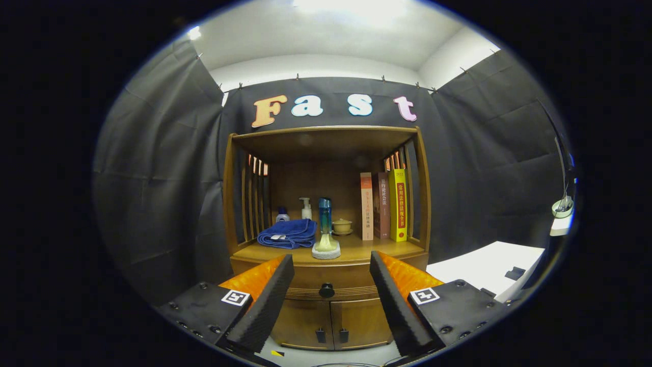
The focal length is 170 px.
Find which of the surface at 405,214 and the surface at 326,219 lies farther from the camera.
Answer: The surface at 326,219.
closer one? the wooden cabinet located at 326,305 / the surface at 254,255
Answer: The wooden cabinet located at 326,305.
Depth to the folded blue towel, please. Measure in inches. Round it. Write numbers in words.
Answer: Twenty inches.
Point to a small lidded cup.
Answer: 342,225
What's the range from the camera to the surface at 437,136? Measure in inches. Round it. Write numbers in words.
Answer: Forty-eight inches.
